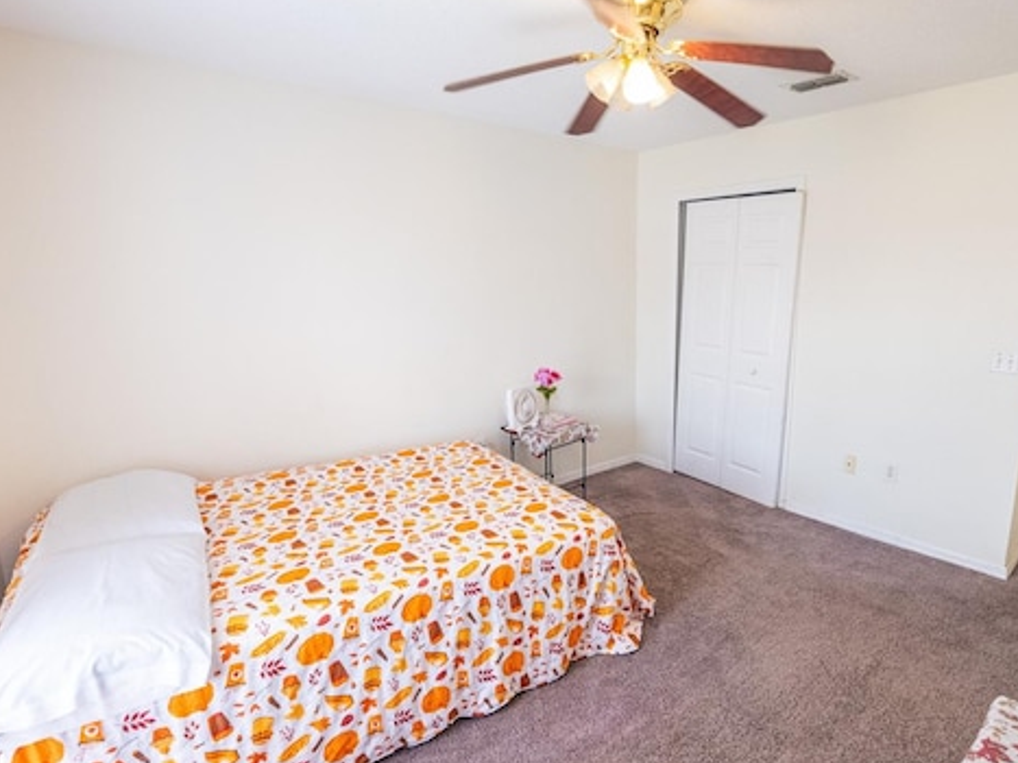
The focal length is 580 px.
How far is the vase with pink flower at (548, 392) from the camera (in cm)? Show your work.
Edges: (557, 370), (544, 412)
Actual span ≈ 27.1 cm
Span in the image = √((557 - 544)² + (412 - 370)²) = 44 px
Depth = focal length · actual span / span in the image = 580 · 27.1 / 44 = 357.2 cm
